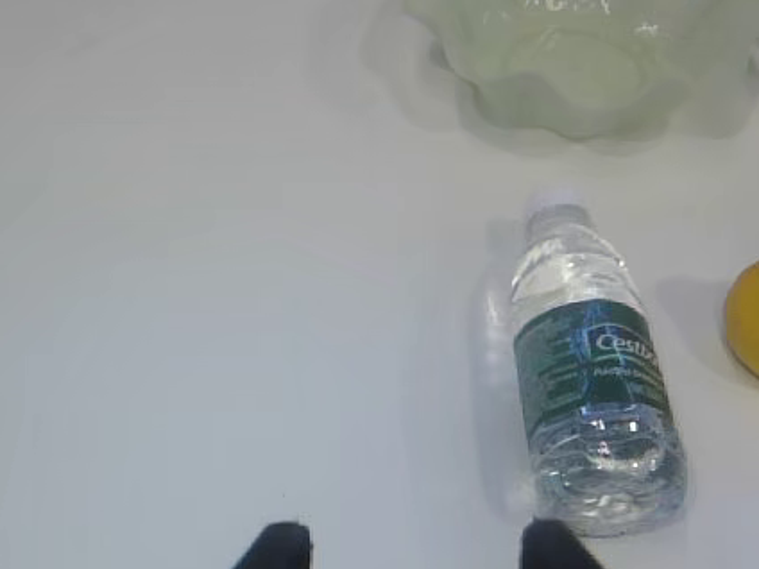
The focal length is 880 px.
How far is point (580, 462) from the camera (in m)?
0.332
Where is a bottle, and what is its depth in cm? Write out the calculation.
Pixel: (605, 453)
Edges: (519, 371), (653, 352)
Size in pixels = sqrt((653 - 519)^2 + (371 - 352)^2) = 135 px
Physical size: about 5.5 cm
Distance from the camera = focal length * physical size / size in pixels = 880 * 5.5 / 135 = 35.9 cm
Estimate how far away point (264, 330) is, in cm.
43.4
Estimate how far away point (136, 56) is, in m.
0.572
